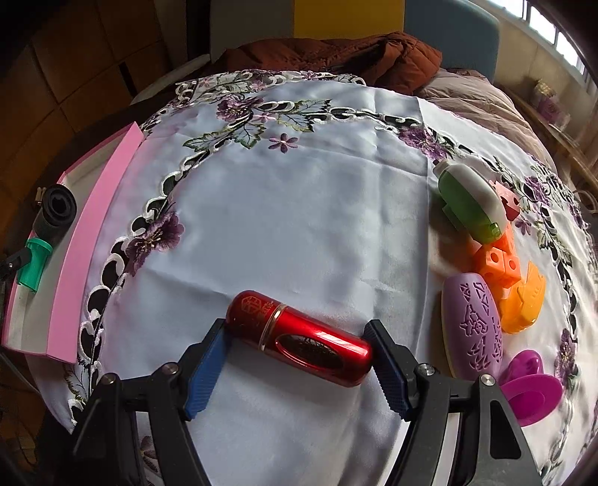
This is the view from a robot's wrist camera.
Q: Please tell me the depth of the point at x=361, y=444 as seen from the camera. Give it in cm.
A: Around 9 cm
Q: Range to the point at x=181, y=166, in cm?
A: Around 19 cm
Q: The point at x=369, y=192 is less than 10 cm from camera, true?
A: No
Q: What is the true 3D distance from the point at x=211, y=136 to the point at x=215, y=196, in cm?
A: Around 11 cm
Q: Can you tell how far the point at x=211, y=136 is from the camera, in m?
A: Around 0.22 m
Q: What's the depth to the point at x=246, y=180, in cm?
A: Around 17 cm
